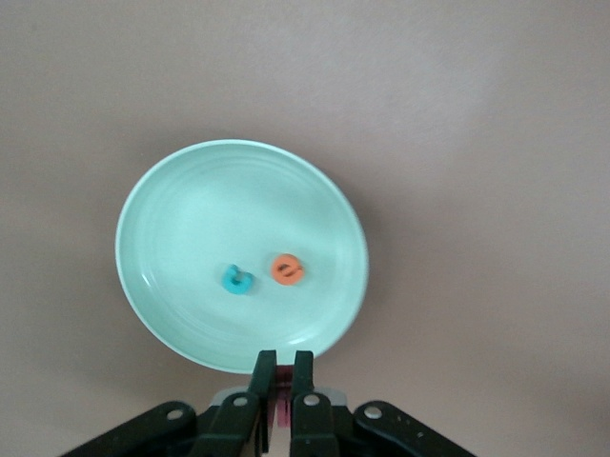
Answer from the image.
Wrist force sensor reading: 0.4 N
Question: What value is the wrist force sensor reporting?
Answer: The wrist force sensor is reporting 0.4 N.

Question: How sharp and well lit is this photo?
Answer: The photo is a little soft and grainy, with dim, uneven lighting.

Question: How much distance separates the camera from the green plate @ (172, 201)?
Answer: 29.3 cm

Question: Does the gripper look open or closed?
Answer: Nearly closed, with a narrow gap

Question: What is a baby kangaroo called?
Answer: A joey

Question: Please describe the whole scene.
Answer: A round, pale turquoise dish sits on a plain greyish-beige surface, holding a small blue piece and a small orange piece. A black gripper reaches in from the bottom edge of the photo, near the dish's rim.

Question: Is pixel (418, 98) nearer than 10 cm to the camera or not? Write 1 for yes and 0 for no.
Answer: 0

